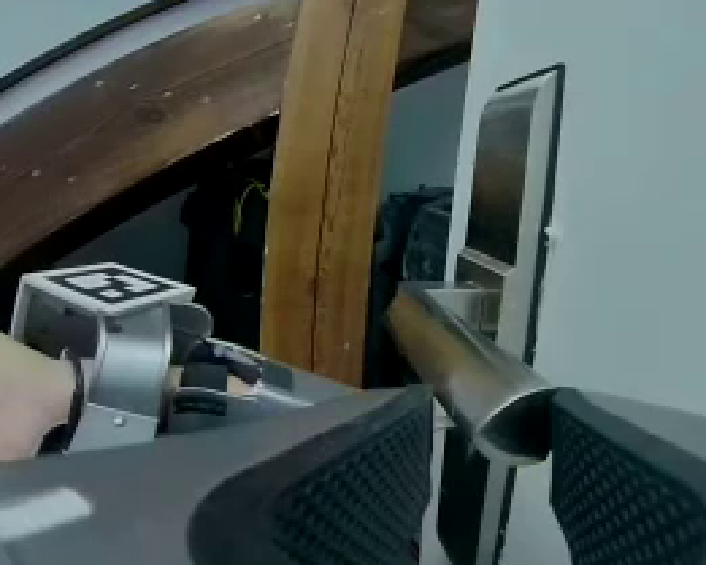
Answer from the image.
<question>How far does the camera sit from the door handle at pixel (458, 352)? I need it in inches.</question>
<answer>5.1</answer>
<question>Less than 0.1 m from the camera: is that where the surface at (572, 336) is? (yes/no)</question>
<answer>No.</answer>
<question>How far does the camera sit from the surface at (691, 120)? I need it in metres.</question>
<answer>0.091</answer>
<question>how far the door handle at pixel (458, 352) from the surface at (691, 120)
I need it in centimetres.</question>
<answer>10.8</answer>
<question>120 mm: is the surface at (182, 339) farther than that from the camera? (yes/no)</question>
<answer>Yes.</answer>
